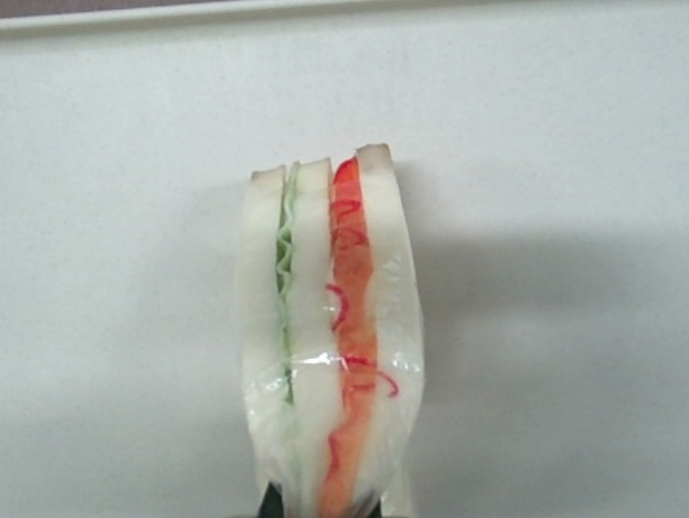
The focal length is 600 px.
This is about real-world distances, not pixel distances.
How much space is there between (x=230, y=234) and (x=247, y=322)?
8.2cm

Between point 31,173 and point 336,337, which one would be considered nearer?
point 336,337

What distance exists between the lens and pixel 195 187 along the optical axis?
0.758 feet

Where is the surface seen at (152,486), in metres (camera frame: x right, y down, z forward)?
(-0.083, 0.098, 0.256)

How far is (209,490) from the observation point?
0.838 feet

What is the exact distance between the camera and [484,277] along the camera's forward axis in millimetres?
235

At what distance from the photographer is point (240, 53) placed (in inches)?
8.74

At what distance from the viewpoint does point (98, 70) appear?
0.224 m

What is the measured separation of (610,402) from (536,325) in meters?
0.049

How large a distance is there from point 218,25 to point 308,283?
11.3 centimetres

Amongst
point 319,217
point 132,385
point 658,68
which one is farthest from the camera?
point 132,385

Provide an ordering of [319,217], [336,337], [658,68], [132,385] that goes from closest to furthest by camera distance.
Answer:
[336,337]
[319,217]
[658,68]
[132,385]

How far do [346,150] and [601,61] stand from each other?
99 mm

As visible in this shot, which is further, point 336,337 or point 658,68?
point 658,68

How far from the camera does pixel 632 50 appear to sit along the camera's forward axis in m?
0.218

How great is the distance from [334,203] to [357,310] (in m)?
0.039

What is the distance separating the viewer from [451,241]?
0.233 meters

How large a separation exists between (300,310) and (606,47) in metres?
0.153

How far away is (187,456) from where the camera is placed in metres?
0.253

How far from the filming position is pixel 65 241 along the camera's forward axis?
236 millimetres

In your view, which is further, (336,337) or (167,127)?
(167,127)

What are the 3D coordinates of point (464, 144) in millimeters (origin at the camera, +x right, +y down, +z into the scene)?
(45, -43, 226)

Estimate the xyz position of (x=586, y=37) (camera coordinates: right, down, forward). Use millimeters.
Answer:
(88, -80, 218)
